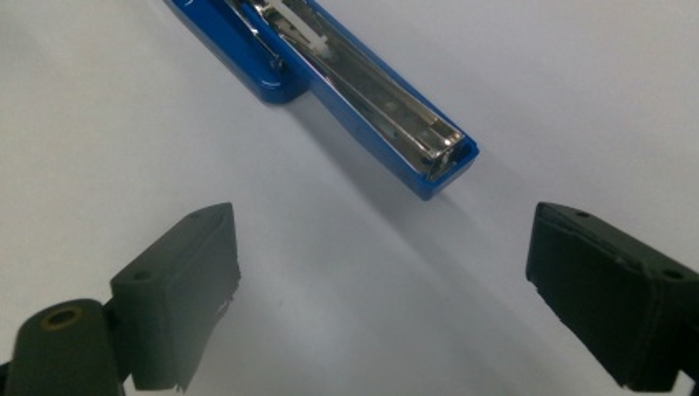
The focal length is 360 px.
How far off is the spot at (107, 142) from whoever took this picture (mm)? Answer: About 161mm from the camera.
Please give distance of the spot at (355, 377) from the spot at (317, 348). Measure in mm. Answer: Estimated: 16mm.
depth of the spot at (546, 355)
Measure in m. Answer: Approximately 0.124m.
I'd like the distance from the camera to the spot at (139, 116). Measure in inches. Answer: Looks like 6.5in.
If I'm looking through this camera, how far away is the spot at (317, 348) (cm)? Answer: Around 12.6cm.
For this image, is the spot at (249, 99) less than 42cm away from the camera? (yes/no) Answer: yes
